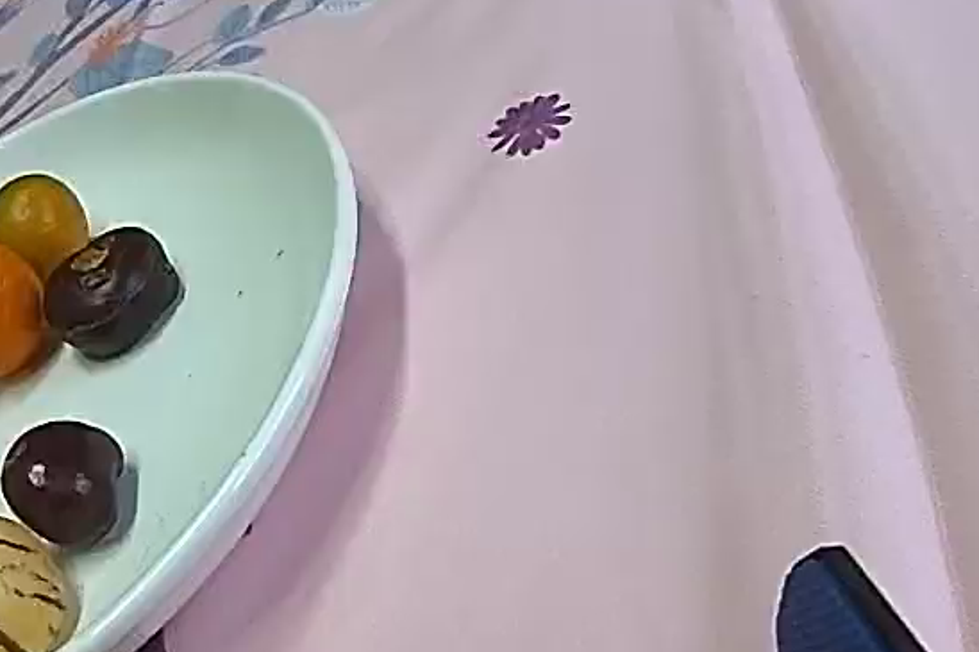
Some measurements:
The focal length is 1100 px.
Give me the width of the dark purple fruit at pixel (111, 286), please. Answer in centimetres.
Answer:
Somewhere near 3.8 cm.
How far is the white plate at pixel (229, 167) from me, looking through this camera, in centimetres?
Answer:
Maybe 34.1 cm.
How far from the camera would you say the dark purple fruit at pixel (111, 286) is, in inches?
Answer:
Close to 12.1 in.
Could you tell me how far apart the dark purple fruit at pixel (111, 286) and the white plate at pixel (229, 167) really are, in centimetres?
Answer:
Somewhere around 5.8 cm.
